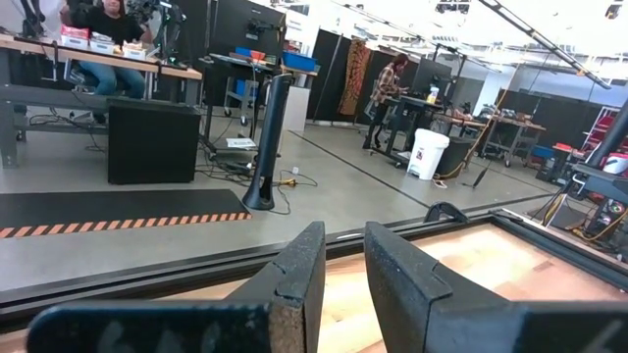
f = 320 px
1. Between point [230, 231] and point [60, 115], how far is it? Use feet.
7.7 feet
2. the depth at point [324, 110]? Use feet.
18.6 feet
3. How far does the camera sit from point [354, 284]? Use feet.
1.3 feet
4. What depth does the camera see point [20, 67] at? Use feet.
8.2 feet
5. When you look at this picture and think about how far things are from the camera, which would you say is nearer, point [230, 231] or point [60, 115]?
point [230, 231]
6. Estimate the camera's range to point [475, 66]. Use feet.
16.8 feet
